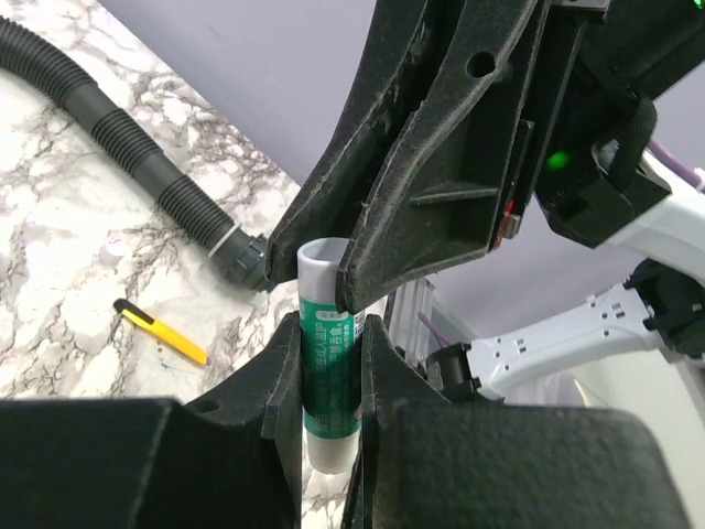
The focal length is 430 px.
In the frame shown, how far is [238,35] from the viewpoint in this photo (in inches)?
24.80

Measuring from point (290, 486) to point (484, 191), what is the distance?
4.35 inches

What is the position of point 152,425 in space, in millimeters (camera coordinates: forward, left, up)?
(35, 17, -13)

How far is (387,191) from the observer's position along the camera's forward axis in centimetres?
11.7

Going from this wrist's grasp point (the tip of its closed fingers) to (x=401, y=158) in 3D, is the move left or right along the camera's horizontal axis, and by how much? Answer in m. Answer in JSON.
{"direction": "right", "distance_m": 0.019}

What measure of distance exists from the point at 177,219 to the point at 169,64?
1.068 feet

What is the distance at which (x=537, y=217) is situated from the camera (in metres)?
0.714

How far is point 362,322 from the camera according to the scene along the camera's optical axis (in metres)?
0.131

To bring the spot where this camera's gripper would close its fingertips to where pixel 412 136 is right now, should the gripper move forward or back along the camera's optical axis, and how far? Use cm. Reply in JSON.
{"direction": "back", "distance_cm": 2.8}

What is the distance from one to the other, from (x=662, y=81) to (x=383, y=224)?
18.7 centimetres

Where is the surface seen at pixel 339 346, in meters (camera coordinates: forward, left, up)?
(0.123, 0.005, -0.022)

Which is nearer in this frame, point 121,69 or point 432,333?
point 121,69

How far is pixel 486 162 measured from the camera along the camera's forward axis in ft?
0.487

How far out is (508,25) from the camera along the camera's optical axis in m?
0.123

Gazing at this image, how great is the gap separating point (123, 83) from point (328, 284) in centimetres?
59.4

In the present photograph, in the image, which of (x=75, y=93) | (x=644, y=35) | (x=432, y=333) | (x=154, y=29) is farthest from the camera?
(x=432, y=333)

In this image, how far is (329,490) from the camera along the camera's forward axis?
476 mm

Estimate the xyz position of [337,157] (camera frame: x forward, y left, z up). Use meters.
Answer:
(0.126, 0.005, 0.033)

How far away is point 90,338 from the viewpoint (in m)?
0.380

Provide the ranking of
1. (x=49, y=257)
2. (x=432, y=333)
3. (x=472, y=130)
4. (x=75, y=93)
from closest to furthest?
(x=472, y=130), (x=49, y=257), (x=75, y=93), (x=432, y=333)

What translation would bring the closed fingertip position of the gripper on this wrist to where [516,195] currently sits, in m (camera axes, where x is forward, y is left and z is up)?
(0.019, -0.069, 0.048)

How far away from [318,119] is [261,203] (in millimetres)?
166

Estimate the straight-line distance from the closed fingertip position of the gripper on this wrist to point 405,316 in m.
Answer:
0.614

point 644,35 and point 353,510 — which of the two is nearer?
point 644,35

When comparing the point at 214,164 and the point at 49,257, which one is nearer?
the point at 49,257

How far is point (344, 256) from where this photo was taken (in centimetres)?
11.2

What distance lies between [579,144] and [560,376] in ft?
2.691
